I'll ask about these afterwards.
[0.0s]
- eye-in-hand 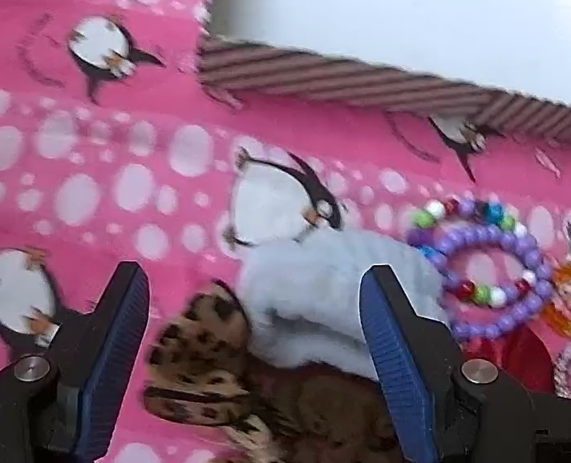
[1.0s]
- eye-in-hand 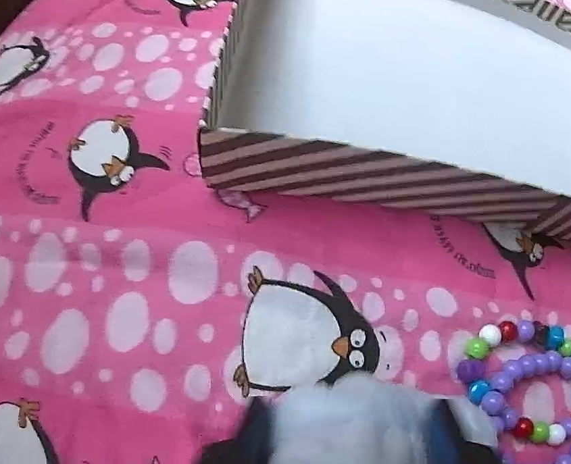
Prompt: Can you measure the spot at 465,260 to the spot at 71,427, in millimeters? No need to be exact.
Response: approx 171 mm

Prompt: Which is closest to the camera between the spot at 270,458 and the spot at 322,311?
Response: Going with the spot at 270,458.

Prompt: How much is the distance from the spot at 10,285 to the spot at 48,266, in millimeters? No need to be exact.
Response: About 18 mm.

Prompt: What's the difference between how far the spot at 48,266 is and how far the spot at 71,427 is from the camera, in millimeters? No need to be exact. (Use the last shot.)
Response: 25 mm, approximately.

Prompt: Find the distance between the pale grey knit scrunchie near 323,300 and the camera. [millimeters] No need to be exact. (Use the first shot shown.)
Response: About 161 mm from the camera.

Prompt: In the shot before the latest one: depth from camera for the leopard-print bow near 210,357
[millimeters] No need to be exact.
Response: I'd say 155 mm.

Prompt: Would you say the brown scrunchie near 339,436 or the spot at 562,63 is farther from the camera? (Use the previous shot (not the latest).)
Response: My answer is the spot at 562,63.

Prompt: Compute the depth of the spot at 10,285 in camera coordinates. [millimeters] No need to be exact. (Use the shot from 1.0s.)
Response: 140 mm or so.

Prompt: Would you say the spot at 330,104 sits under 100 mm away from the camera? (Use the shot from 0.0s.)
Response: no

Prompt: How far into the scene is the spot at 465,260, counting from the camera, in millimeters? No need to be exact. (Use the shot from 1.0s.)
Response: Maybe 169 mm.

